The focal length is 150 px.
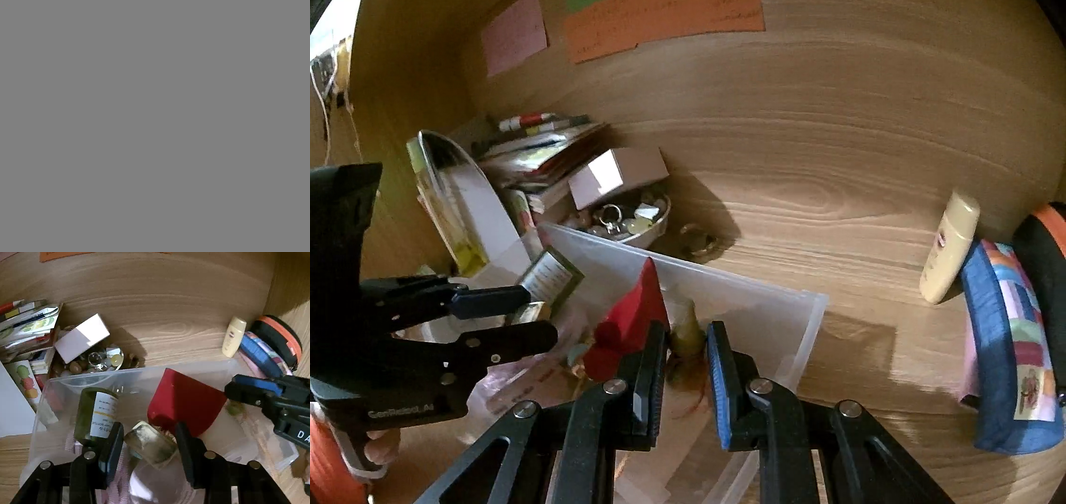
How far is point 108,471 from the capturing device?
0.067 meters

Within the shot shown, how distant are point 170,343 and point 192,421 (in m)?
0.204

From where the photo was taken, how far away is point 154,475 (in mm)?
105

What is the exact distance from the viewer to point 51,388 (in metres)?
0.147

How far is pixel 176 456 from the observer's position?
0.365ft

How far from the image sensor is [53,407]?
151 millimetres

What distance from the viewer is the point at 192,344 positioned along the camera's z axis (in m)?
0.340

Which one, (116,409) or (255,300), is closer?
(116,409)

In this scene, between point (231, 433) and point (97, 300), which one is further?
point (97, 300)

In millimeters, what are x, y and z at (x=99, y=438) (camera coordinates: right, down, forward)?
(-48, 51, 119)

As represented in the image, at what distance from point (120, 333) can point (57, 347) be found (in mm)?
122

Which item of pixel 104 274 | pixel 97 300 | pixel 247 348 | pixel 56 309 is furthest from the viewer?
pixel 247 348

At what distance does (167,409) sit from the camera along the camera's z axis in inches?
6.51

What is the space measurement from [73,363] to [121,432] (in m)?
0.126

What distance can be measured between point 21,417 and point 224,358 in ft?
1.343

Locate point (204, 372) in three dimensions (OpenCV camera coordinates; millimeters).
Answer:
(68, -8, 203)

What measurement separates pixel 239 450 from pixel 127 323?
0.247m

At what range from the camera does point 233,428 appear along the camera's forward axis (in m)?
0.137

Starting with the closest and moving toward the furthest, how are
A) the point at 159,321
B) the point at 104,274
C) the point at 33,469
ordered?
the point at 33,469, the point at 104,274, the point at 159,321

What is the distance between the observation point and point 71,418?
0.194m

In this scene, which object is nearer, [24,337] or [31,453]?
[31,453]

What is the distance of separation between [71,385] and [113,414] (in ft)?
0.221

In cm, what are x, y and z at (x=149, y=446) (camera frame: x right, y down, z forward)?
(-0.4, 5.4, 11.4)
